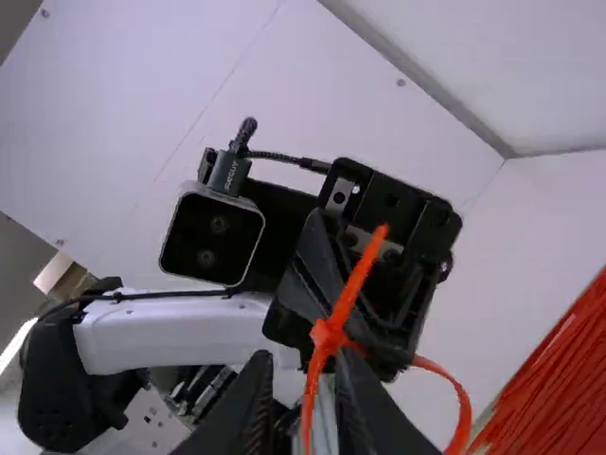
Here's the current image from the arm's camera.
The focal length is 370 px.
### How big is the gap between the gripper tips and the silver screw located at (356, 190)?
The silver screw located at (356, 190) is 0.114 m away.

